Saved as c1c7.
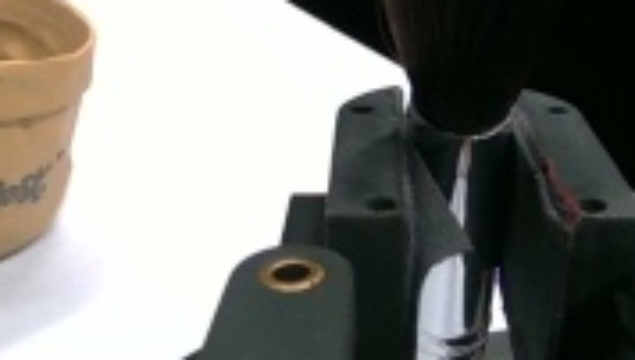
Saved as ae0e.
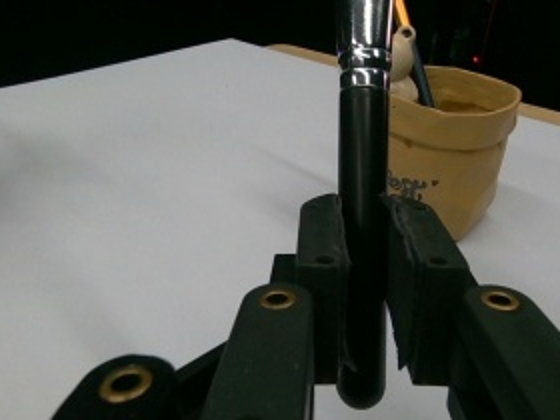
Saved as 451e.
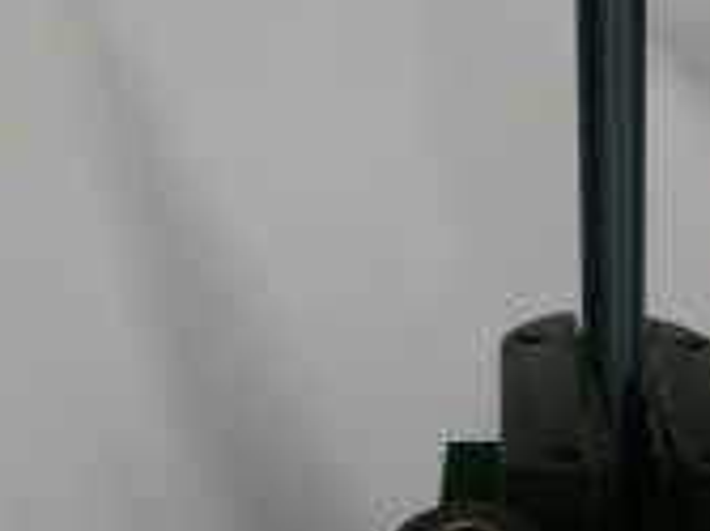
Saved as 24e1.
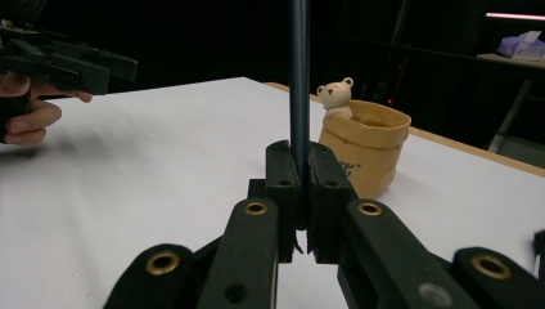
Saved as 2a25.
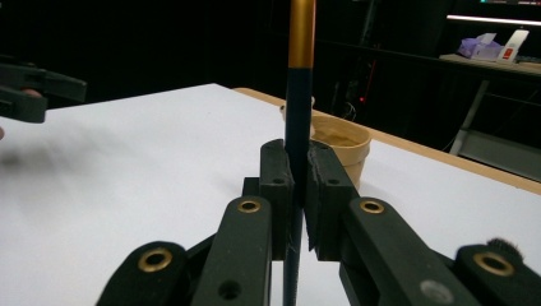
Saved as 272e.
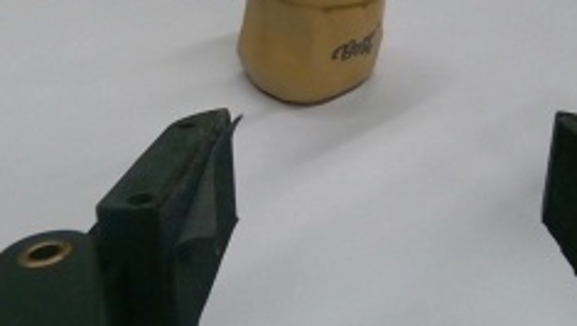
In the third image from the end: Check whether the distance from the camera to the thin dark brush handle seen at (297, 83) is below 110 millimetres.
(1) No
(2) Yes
2
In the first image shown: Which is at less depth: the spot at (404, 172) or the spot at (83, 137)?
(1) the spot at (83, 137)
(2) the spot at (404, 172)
2
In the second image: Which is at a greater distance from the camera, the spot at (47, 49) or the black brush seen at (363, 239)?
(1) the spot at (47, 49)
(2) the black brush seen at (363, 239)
1
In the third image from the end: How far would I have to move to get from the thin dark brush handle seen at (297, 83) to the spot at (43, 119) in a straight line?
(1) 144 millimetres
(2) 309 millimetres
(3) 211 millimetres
2
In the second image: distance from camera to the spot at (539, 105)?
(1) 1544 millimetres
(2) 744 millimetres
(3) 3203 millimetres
1
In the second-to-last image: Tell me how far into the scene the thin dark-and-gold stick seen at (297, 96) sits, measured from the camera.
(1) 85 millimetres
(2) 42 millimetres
1
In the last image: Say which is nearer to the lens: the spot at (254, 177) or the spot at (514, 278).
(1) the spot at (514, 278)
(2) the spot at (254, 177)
1
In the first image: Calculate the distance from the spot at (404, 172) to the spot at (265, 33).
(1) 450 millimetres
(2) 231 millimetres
1
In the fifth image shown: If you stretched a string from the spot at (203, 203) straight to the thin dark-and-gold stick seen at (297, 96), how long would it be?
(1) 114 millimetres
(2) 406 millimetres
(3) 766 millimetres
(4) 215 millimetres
4
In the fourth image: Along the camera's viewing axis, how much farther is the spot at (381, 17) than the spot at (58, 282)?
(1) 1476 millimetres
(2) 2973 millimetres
1
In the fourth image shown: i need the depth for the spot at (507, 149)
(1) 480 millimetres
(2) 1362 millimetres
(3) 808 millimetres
2
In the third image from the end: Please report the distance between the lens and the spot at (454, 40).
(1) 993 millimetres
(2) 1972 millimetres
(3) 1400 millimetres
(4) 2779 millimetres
3
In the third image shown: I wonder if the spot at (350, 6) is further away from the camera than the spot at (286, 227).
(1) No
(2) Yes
2
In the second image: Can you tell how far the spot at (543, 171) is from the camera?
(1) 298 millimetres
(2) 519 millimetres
1
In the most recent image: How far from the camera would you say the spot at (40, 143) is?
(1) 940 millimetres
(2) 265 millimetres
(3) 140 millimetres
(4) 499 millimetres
2
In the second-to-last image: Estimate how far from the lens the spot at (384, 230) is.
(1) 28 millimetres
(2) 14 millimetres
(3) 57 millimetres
3
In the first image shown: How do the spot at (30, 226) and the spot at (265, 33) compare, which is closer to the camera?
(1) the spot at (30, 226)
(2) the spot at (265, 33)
1
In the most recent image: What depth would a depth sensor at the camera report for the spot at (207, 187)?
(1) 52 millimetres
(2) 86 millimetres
2
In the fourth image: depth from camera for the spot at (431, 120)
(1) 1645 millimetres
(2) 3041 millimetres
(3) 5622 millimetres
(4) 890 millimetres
1
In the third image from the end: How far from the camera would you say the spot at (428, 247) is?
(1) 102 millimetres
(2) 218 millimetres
2
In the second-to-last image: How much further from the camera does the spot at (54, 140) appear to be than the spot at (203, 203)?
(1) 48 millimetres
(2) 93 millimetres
2
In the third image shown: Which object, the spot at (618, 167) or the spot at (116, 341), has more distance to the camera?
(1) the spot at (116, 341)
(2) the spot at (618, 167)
1
